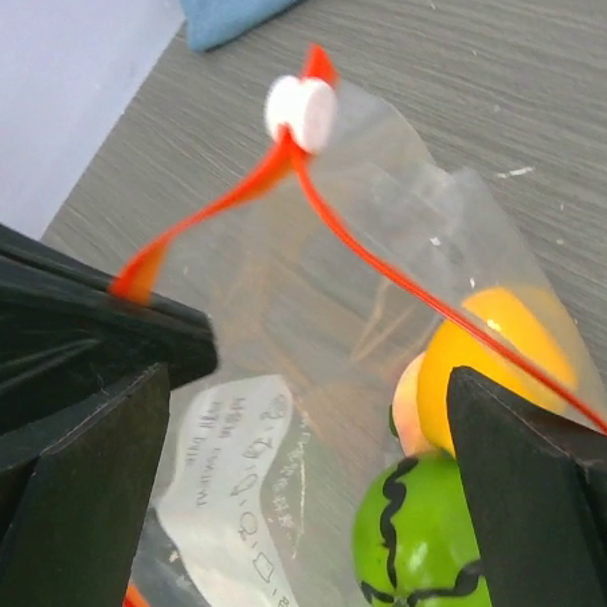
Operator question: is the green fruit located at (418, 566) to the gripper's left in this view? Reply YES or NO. NO
